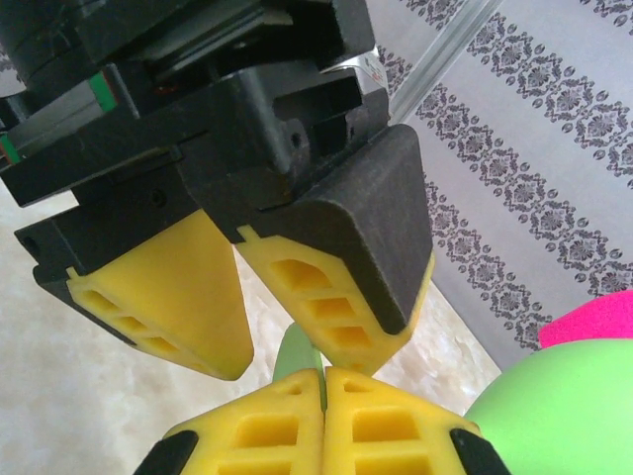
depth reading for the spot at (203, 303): 12.5 cm.
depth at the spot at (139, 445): 27.5 cm.
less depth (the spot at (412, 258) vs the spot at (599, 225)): The spot at (412, 258).
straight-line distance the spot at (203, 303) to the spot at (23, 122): 6.9 cm.
